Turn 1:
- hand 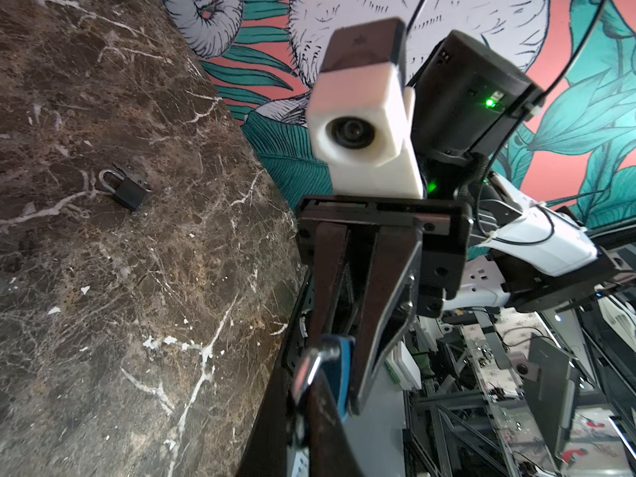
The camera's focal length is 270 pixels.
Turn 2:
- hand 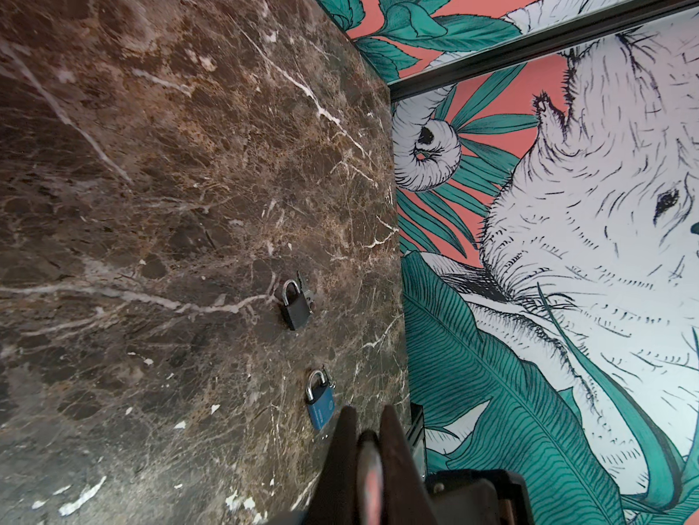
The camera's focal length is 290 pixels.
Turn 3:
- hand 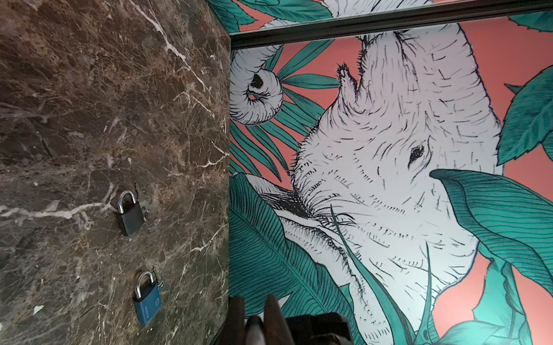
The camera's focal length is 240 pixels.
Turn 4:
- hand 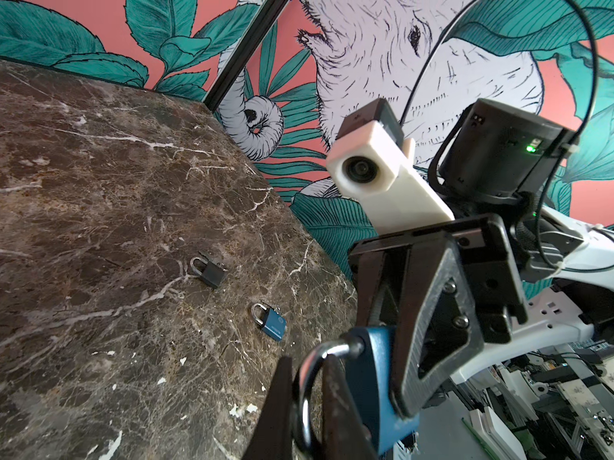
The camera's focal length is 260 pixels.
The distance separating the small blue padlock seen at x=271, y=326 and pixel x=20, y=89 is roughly 456 mm.
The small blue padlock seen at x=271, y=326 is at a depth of 398 mm.
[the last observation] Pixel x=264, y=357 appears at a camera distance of 371 mm.
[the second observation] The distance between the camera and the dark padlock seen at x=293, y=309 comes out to 331 mm.
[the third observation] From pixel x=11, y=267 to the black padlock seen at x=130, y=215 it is 116 mm.
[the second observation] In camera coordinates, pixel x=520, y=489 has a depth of 155 mm.
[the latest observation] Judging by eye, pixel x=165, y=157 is 469 mm from the camera.
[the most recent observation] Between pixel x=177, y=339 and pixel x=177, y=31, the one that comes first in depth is pixel x=177, y=339.
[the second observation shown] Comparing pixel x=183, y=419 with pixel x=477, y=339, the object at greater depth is pixel x=477, y=339.
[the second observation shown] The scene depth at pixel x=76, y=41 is 187 mm.
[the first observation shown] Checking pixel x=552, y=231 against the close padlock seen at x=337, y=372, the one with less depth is the close padlock seen at x=337, y=372.
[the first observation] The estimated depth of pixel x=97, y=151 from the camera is 296 mm.
